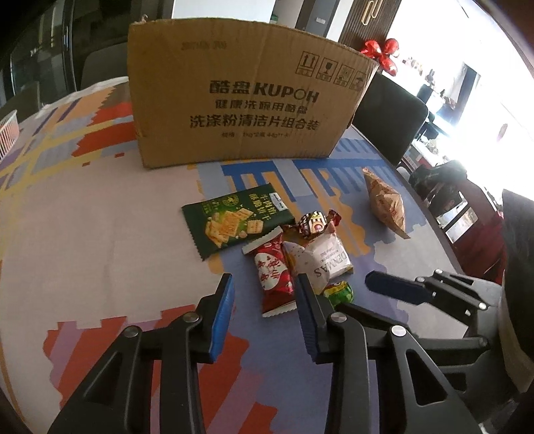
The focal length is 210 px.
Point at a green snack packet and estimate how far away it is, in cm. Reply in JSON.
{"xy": [227, 220], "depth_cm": 16.2}
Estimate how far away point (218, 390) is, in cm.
10.1
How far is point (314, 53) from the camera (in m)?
0.123
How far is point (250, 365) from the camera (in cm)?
11.6
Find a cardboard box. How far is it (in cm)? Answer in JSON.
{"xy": [217, 88], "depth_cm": 13.6}
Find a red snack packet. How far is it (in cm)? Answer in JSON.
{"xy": [273, 273], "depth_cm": 13.7}
